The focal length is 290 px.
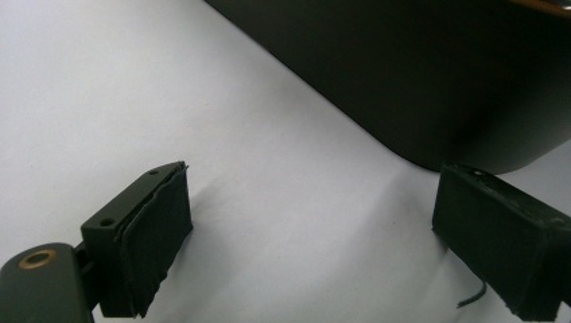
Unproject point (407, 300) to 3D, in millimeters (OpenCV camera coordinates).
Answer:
(37, 42, 88)

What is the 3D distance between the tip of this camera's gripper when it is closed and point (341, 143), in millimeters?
19

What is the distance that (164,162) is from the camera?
0.11 metres

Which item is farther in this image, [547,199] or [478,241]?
[547,199]

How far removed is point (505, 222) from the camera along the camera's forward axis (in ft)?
0.21

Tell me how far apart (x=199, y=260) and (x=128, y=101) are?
0.251 ft

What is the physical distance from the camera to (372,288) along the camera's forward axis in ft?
0.29

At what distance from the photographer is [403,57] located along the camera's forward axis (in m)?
0.08

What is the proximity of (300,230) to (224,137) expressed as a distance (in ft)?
0.15

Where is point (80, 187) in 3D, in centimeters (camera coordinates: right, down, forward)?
(-7.6, 1.0, 10.7)

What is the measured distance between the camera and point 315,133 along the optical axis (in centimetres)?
11.6

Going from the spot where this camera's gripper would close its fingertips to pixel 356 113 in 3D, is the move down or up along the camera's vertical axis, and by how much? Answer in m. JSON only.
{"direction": "up", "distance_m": 0.026}

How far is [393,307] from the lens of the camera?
0.09 meters

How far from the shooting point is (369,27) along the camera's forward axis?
83mm

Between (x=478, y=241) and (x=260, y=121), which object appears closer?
(x=478, y=241)

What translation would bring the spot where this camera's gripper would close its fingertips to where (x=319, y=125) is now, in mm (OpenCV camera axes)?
(4, -22, 4)

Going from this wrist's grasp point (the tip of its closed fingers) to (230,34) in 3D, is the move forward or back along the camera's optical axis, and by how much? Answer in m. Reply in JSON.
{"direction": "forward", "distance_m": 0.030}

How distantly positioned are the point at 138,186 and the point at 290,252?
1.98 inches

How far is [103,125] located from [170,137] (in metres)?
0.03

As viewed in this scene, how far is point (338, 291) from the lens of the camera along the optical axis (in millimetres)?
90

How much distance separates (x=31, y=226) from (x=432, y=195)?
0.14 m

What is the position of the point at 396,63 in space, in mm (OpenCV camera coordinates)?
(32, -28, 84)

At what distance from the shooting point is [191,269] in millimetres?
93

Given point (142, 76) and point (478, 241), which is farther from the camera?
point (142, 76)

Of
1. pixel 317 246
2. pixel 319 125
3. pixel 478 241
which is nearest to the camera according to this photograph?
pixel 478 241

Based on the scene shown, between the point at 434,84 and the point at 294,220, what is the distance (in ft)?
0.20

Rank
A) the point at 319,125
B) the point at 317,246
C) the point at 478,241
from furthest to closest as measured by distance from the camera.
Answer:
the point at 319,125, the point at 317,246, the point at 478,241
